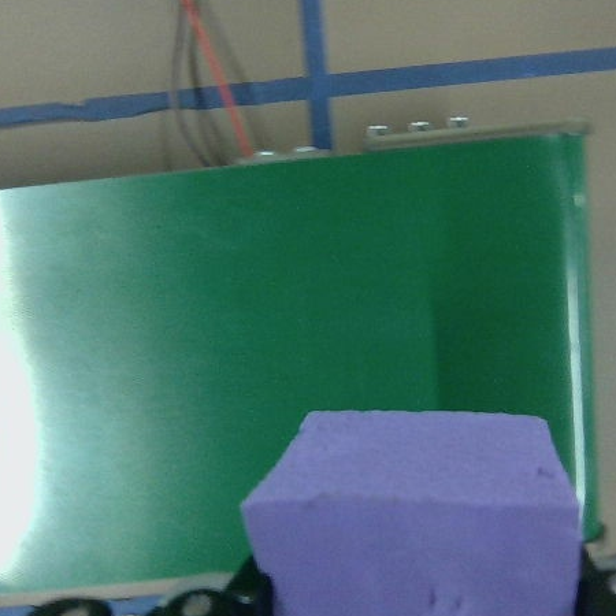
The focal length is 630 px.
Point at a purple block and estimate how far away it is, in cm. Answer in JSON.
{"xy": [392, 516], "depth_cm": 12.2}
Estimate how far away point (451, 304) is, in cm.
22.7
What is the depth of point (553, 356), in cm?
22.9
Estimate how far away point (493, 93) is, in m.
0.29
